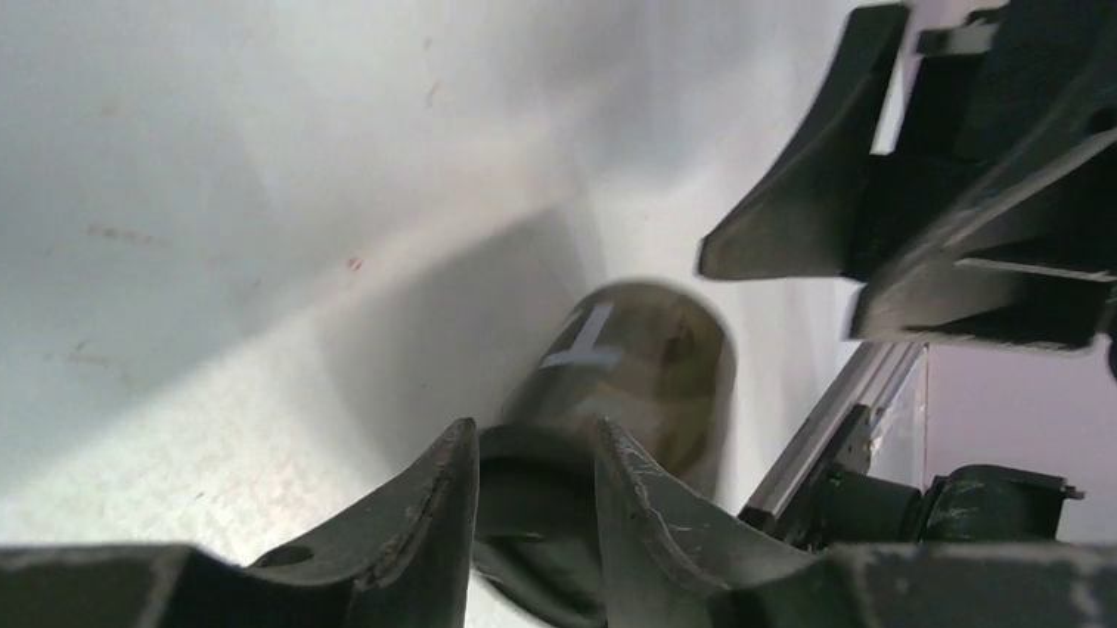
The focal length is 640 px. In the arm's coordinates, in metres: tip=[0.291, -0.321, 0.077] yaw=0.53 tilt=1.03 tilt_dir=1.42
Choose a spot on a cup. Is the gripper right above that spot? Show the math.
Cup: pixel (636, 370)
Where the gripper would land: (377, 392)
Error right in the image ≈ 0.057 m
Error up in the image ≈ 0.006 m
Image right, in the arm's axes = (cos(yaw), sin(yaw)) = (cos(0.53), sin(0.53)) = (0.863, 0.506)
Image up, in the arm's axes = (-sin(yaw), cos(yaw)) = (-0.506, 0.863)
Move = error right × image right + error up × image up = 0.057 × (0.863, 0.506) + 0.006 × (-0.506, 0.863) = (0.046, 0.034) m
Goal = tip + move = (0.291, -0.321) + (0.046, 0.034) = (0.337, -0.287) m
Distance to move = √(0.046² + 0.034²) = 0.057 m
Lined up (within 0.02 m)? 0.057 ≥ 0.02, so no
